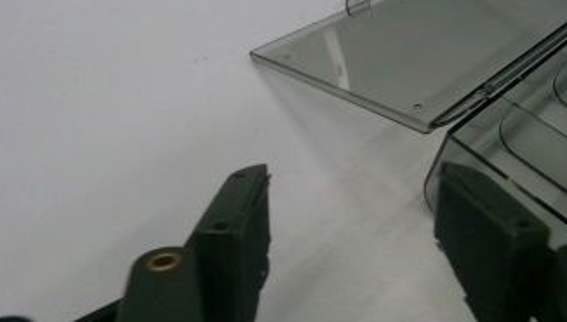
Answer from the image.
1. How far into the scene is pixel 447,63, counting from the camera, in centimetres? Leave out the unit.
22.4
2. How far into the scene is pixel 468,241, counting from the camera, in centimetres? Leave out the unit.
7.8
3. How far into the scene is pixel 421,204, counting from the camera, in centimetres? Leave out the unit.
16.3
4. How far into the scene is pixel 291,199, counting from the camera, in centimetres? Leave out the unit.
16.4
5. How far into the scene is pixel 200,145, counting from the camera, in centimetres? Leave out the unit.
18.3
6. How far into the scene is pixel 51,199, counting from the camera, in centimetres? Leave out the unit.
16.4
